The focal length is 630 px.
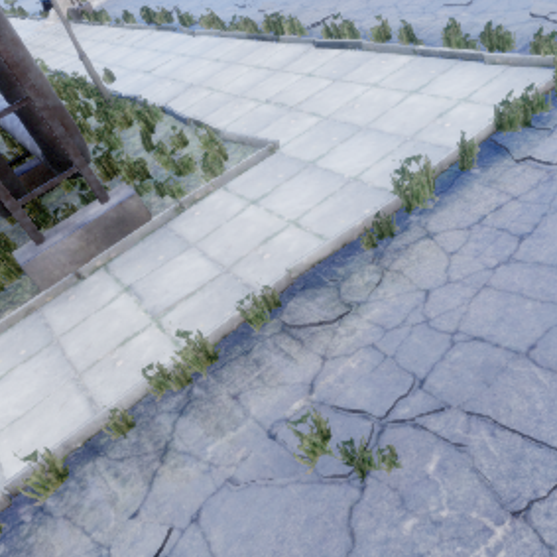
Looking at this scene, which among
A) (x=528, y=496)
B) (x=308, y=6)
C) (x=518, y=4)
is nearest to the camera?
(x=528, y=496)

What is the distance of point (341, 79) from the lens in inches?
426

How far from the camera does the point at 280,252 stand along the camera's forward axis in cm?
732

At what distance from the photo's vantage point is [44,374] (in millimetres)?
7320

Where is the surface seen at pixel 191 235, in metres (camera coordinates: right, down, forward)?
(-1.11, -0.56, 8.55)

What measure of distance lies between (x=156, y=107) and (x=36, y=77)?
15.1ft

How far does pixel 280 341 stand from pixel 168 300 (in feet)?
6.22

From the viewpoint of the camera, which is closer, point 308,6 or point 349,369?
point 349,369

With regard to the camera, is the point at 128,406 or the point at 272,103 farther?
the point at 272,103

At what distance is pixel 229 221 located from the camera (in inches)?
332

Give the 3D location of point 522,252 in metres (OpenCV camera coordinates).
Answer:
(2.27, -0.23, 5.63)

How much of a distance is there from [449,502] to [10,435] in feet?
15.1

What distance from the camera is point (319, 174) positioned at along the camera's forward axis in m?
8.45

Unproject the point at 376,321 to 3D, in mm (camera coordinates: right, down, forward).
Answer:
(927, 404, 5724)

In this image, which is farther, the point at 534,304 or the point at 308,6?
the point at 308,6

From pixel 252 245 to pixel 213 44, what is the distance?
10.1 m

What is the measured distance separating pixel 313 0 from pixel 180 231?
9526 millimetres

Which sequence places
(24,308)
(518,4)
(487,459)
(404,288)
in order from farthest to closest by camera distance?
(518,4) → (24,308) → (404,288) → (487,459)

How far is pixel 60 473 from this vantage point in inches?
226

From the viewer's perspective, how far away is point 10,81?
824 cm

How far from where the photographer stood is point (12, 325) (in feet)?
28.1

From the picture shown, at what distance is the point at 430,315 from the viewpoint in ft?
18.0

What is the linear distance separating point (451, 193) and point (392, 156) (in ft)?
4.65
